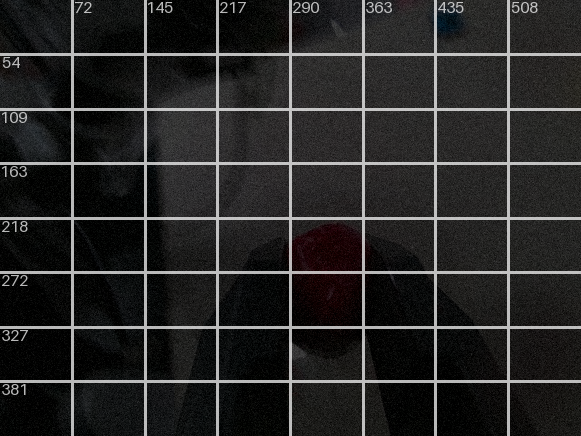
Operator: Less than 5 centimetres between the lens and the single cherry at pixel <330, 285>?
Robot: Nope
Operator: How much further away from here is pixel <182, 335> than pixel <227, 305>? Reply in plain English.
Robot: Roughly 25.4 centimetres.
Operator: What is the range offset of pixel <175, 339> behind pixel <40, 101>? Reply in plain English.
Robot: About 4.7 centimetres.
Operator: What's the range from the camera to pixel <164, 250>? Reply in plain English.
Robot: Around 39.2 centimetres.
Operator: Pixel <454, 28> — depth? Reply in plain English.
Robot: Pixel <454, 28> sits about 58.2 centimetres away.
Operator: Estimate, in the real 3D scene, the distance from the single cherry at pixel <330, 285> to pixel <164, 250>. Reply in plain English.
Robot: That's roughly 35.1 centimetres.
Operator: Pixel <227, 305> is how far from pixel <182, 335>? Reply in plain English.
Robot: My estimate is 28.3 centimetres.
